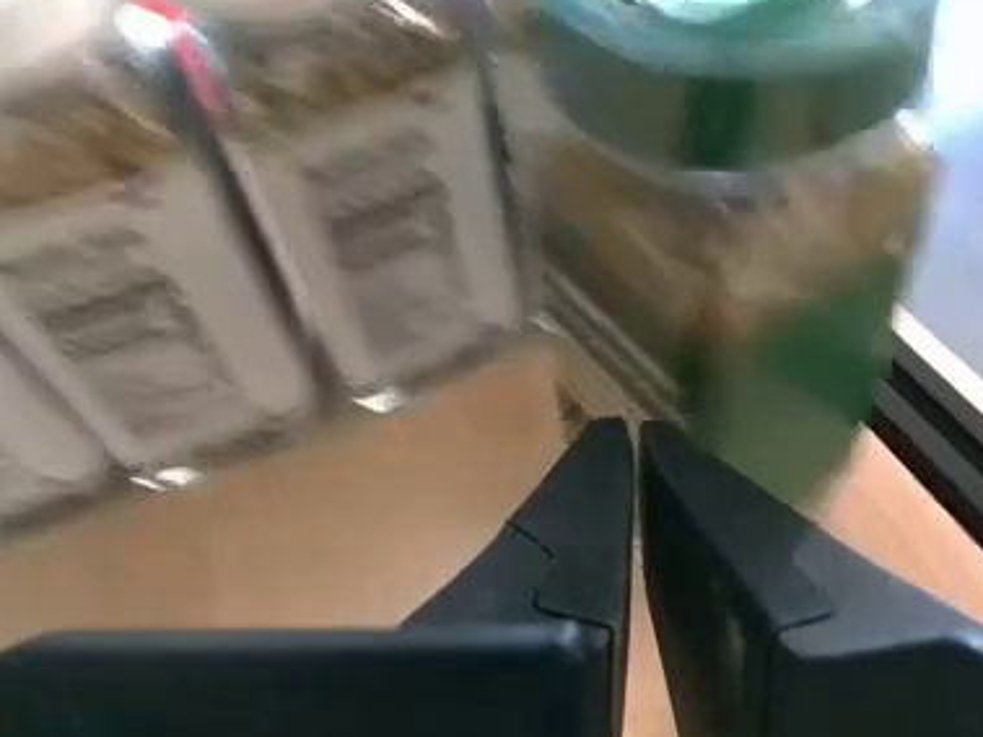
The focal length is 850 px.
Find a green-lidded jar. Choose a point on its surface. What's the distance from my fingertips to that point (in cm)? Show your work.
Where the fingertips would meet: at (636, 454), depth ≈ 10.9 cm
Green-lidded jar: at (737, 6), depth ≈ 8.2 cm
Forward = object depth - fingertip depth = 8.2 - 10.9 = -2.7 cm
Right of the fingertips ≈ 0.7 cm
Down from the fingertips ≈ -4.8 cm
Straight-line distance = sqrt(forward^2 + right^2 + down^2) = sqrt((-2.7)^2 + 0.7^2 + (-4.8)^2) = 5.6 cm
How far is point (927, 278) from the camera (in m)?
1.289
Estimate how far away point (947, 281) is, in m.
1.282
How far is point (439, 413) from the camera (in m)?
0.184
